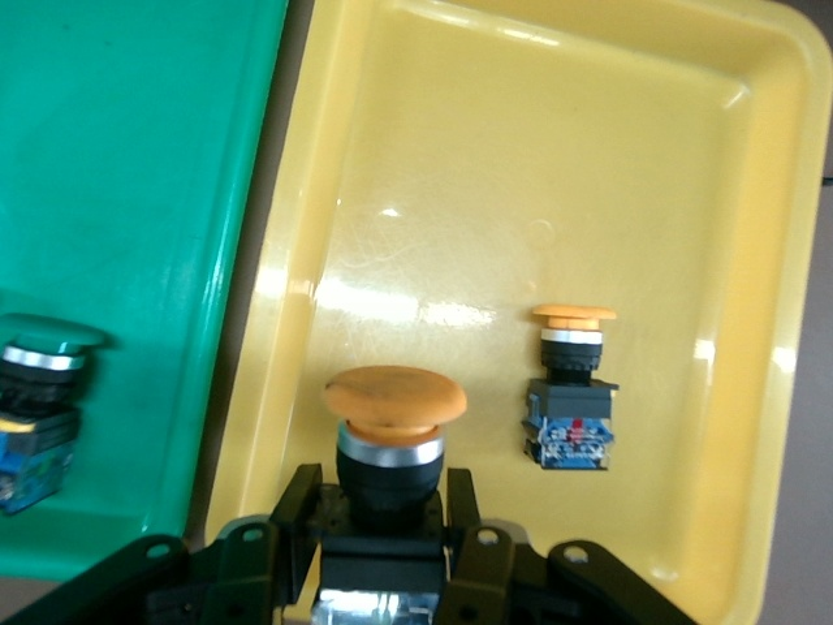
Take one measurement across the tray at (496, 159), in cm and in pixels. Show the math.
Actual size ≈ 26.4 cm
Opposite edges: (267, 228), (799, 324)
Size in pixels = √((799 - 267)² + (324 - 228)²) = 541 px
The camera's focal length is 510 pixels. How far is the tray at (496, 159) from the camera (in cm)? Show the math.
Distance = focal length × actual size / size in pixels = 510 × 26.4 / 541 = 24.9 cm
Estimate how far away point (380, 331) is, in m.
0.25
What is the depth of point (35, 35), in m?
0.24
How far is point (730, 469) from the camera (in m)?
0.26
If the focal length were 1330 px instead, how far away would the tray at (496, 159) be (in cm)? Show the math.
Distance = focal length × actual size / size in pixels = 1330 × 26.4 / 541 = 64.9 cm
